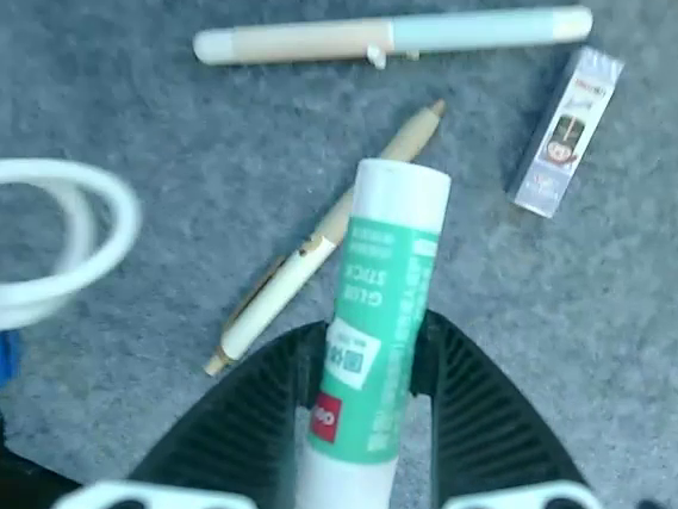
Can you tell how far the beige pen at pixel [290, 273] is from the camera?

8.2 inches

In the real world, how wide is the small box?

0.7 inches

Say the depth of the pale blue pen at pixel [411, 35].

7.6 inches

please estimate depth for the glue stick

4.6 inches

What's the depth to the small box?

7.7 inches

